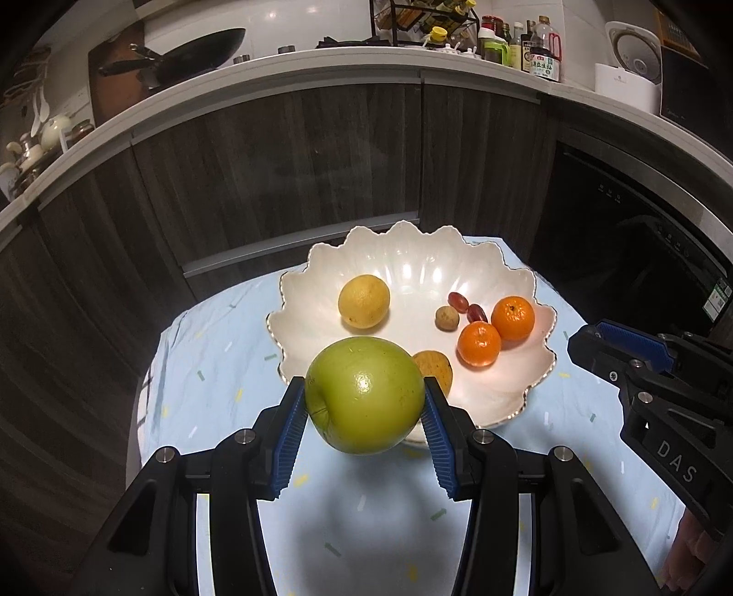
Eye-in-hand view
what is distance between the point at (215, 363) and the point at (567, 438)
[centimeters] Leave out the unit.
39

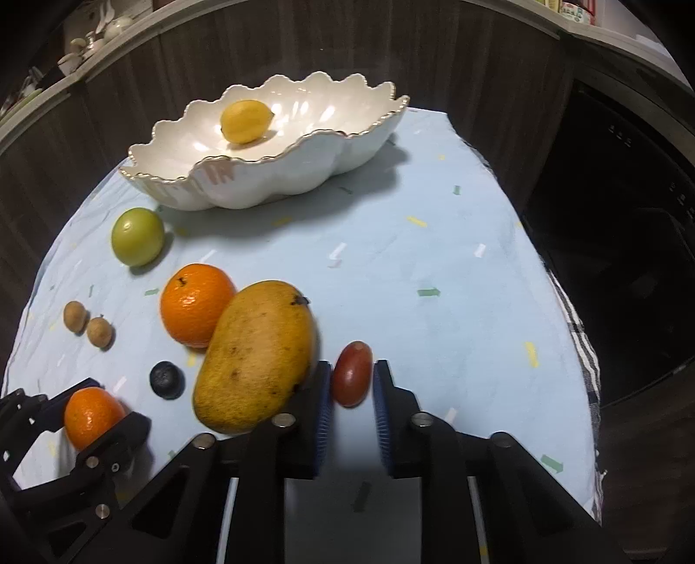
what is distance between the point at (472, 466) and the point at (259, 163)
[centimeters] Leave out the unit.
17

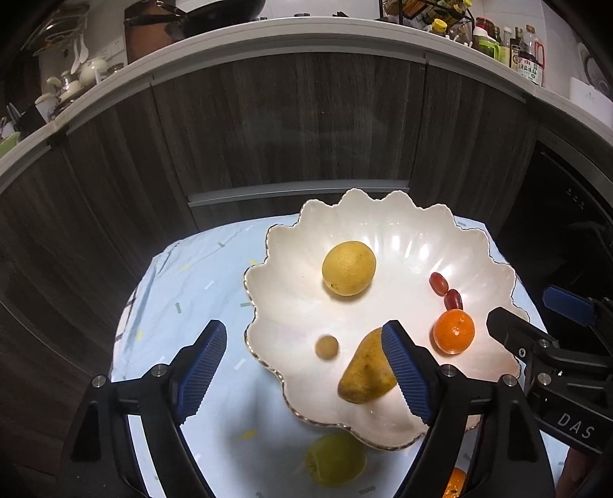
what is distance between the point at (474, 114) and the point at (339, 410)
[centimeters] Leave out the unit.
65

